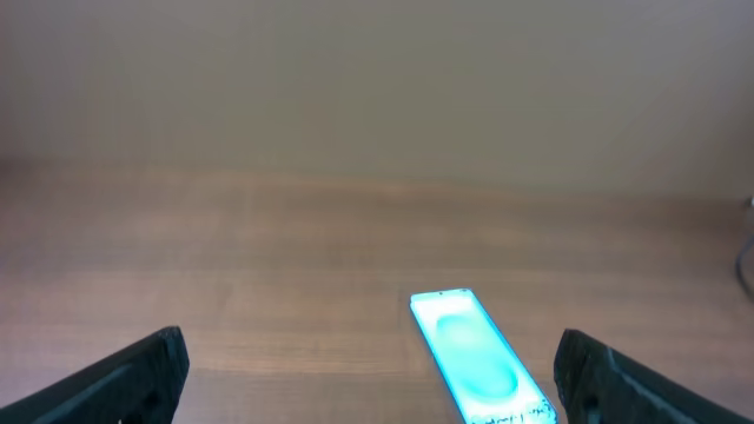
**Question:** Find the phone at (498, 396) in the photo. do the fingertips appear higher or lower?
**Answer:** Higher.

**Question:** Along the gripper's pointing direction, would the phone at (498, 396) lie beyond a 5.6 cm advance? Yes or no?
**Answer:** Yes.

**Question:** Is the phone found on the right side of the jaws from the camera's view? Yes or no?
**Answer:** Yes.

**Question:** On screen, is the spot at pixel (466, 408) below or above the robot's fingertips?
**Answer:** Below.

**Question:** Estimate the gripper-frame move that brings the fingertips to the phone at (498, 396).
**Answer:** 9.2 cm right, 17.7 cm down and 12.5 cm forward.

